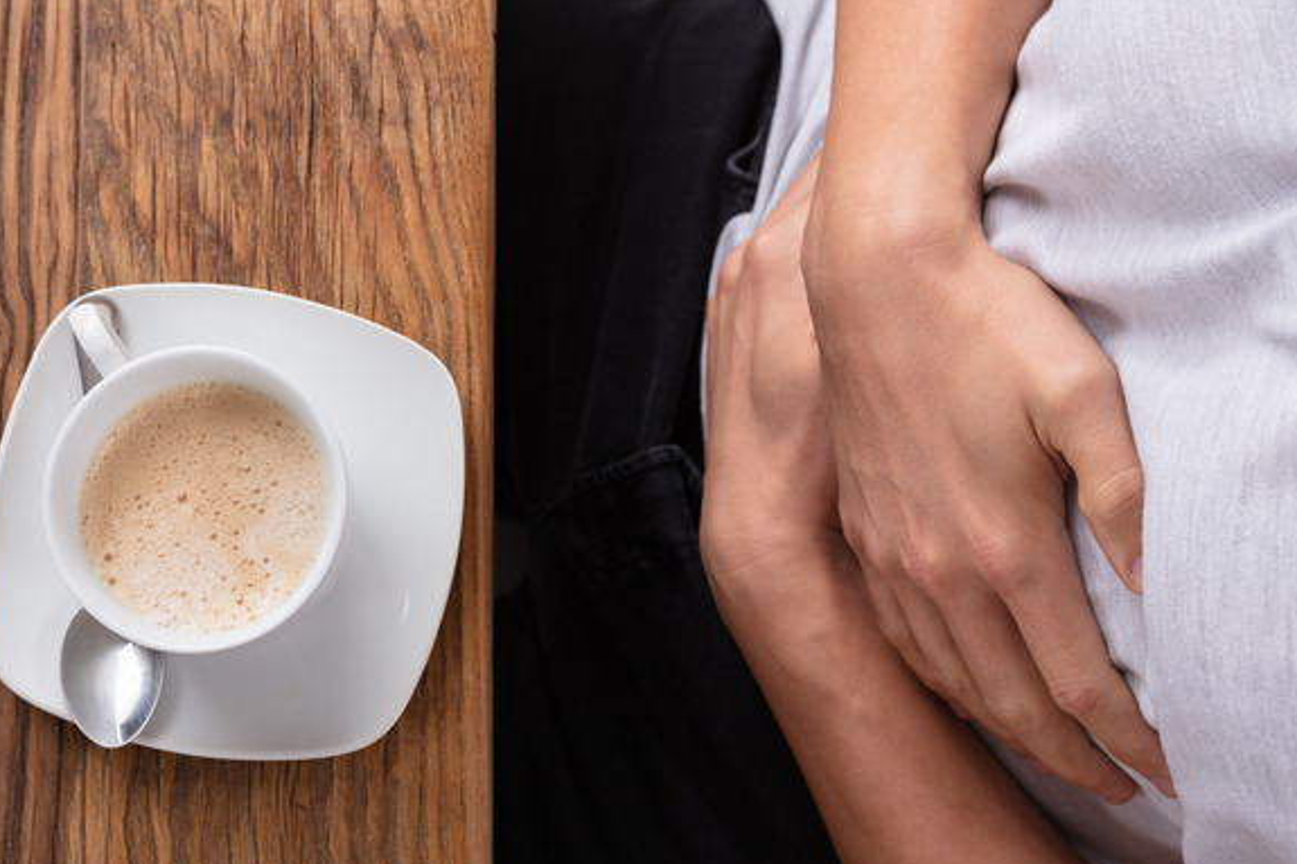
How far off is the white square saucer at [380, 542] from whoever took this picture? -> Approximately 0.458 metres.
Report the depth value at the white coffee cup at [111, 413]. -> Approximately 0.435 metres.
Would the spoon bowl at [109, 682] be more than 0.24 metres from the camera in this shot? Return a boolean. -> True
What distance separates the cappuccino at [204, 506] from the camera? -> Approximately 0.441 metres.
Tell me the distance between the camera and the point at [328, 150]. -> Approximately 0.473 metres.
